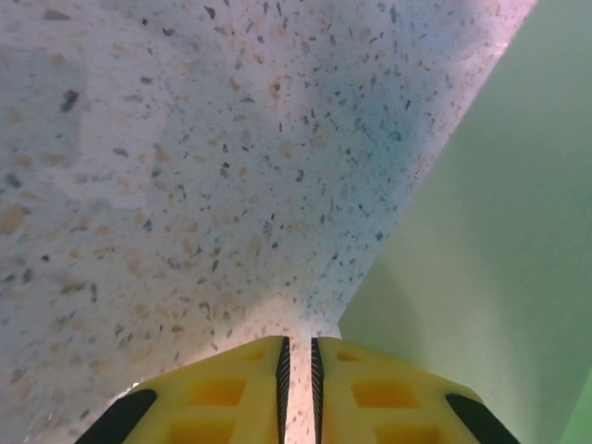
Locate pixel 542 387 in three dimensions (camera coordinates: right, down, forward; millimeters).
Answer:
(42, 28, 60)

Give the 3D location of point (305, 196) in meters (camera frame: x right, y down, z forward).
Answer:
(0.003, -0.007, 0.109)

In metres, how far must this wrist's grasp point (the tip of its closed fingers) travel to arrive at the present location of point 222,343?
0.024

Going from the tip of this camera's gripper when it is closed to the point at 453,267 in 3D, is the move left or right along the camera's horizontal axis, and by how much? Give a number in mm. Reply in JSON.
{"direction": "right", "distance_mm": 30}

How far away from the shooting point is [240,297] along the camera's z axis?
102 millimetres

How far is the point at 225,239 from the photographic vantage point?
0.311 feet

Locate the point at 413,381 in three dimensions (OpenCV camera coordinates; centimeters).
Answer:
(2.2, 3.0, 6.6)

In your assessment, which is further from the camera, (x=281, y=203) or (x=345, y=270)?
(x=345, y=270)

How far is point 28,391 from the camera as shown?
74mm

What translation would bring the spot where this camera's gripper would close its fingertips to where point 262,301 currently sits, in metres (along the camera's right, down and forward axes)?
(-0.011, -0.011, 0.014)

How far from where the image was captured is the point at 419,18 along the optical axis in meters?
0.122

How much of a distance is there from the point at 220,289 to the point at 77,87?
0.187 ft

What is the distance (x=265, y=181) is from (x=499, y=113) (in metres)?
0.057

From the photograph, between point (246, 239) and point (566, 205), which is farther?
point (246, 239)

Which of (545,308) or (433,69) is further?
(433,69)

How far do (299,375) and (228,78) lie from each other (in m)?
0.098

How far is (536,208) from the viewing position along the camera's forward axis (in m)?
0.063

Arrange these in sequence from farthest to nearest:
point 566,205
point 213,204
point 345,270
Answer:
point 345,270 > point 213,204 > point 566,205

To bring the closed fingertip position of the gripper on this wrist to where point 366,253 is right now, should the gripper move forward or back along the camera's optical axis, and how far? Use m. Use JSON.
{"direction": "forward", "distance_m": 0.040}

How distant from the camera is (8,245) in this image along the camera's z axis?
0.067 m

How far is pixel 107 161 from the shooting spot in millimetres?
74

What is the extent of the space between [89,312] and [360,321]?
0.060 metres

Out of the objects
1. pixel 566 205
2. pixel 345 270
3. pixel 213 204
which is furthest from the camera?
pixel 345 270

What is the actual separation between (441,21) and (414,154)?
1.89 inches

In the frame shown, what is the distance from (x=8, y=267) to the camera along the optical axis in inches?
2.66

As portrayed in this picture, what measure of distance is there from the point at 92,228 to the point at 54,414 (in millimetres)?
43

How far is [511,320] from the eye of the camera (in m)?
0.063
